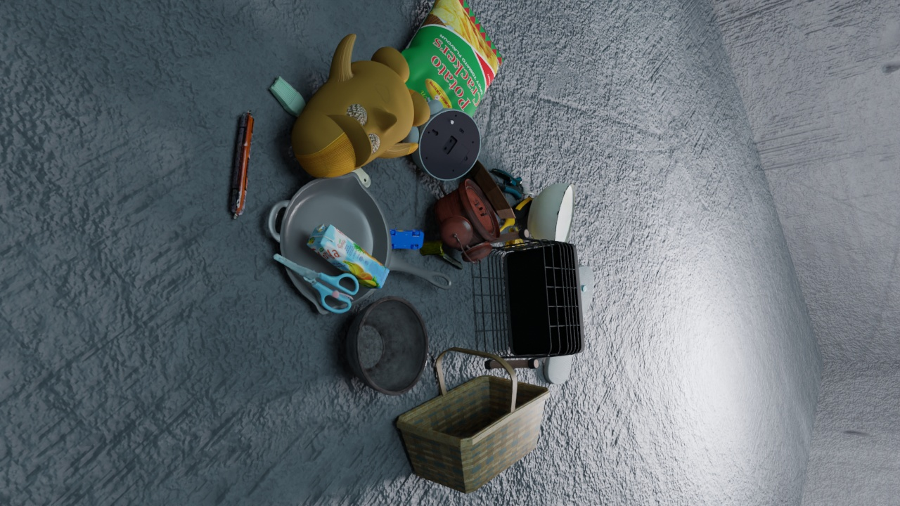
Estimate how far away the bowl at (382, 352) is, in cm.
96.9
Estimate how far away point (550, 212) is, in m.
1.310
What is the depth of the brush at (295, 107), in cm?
97.8
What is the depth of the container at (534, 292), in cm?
118.5
